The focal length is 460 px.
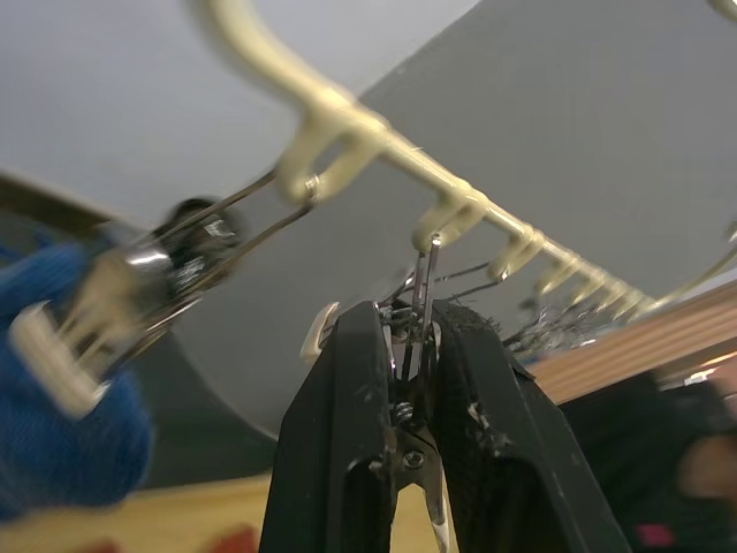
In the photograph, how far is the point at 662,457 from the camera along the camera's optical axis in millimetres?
775

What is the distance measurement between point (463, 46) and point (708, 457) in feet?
2.65

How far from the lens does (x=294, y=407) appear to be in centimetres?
6.9

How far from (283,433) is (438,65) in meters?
0.88

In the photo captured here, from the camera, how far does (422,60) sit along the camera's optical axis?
2.796ft

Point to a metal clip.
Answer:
(416, 302)

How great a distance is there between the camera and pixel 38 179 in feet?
2.93

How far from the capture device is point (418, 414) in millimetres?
83

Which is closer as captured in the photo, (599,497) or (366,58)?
(599,497)

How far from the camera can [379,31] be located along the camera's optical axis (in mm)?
824

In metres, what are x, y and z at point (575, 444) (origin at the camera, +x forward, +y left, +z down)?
(0.063, -0.030, 0.025)

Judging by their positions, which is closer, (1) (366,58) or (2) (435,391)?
(2) (435,391)

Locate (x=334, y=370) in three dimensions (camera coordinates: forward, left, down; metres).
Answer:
(0.072, 0.004, 0.016)

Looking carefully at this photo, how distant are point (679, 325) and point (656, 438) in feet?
1.69

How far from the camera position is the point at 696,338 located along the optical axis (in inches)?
15.97

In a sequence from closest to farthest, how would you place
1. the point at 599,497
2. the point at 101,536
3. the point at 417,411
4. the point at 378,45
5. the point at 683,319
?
the point at 599,497 < the point at 417,411 < the point at 101,536 < the point at 683,319 < the point at 378,45

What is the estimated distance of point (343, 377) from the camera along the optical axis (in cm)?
6.9

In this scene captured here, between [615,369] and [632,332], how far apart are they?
4.8 cm
